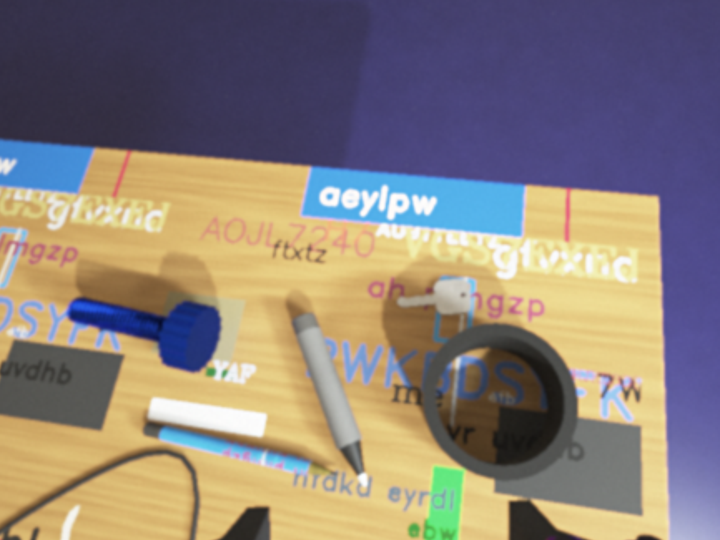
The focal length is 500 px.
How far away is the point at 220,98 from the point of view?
4.365 ft

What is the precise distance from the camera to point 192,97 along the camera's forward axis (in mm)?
1344

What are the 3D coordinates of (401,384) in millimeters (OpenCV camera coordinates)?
(30, 81, 354)

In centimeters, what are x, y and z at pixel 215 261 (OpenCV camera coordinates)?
(-11.3, -0.7, 40.4)

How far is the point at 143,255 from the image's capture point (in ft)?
1.359

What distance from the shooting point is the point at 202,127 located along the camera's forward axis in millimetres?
1309

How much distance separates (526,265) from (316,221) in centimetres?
16.6

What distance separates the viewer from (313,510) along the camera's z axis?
13.22 inches

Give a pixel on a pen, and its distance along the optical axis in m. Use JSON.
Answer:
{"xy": [235, 449], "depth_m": 0.346}

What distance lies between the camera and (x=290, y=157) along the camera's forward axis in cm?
124.6

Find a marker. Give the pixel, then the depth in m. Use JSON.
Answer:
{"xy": [330, 391], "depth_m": 0.341}

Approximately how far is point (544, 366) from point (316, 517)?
17.9cm

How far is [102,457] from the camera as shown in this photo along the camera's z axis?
14.41 inches

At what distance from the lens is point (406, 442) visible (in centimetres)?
34.1

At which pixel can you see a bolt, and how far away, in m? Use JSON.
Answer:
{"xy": [178, 336], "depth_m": 0.337}

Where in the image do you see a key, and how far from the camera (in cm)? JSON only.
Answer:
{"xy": [444, 298], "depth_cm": 36.6}
